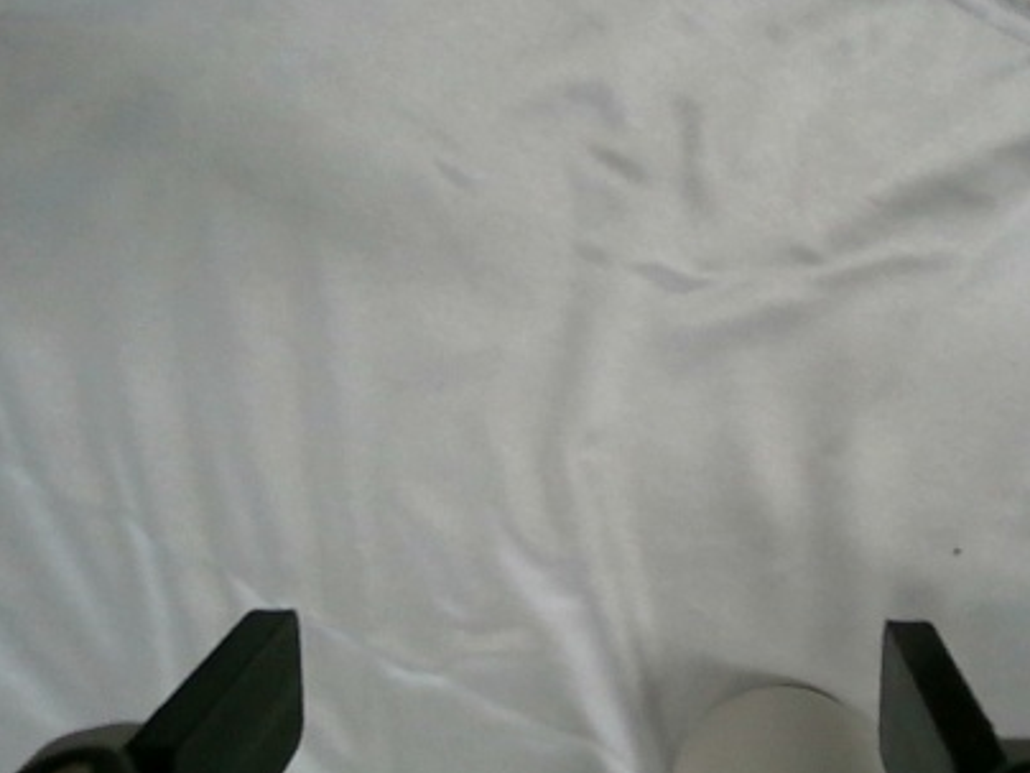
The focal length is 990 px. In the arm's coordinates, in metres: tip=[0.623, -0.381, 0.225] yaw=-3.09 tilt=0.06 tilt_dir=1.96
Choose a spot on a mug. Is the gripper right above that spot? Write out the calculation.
Mug: pixel (786, 758)
Where the gripper would land: (618, 368)
Error right in the image ≈ 0.060 m
Error up in the image ≈ -0.140 m
Image right, in the arm's axes = (cos(yaw), sin(yaw)) = (cos(-3.09), sin(-3.09)) = (-0.999, -0.052)
Image up, in the arm's axes = (-sin(yaw), cos(yaw)) = (0.052, -0.999)
Move = error right × image right + error up × image up = 0.060 × (-0.999, -0.052) + (-0.140) × (0.052, -0.999) = (-0.067, 0.137) m
New position = tip + move = (0.623, -0.381) + (-0.067, 0.137) = (0.556, -0.244) m
Length of the move = √((-0.067)² + 0.137²) = 0.153 m
Lined up (within 0.02 m)? 0.153 ≥ 0.02, so no
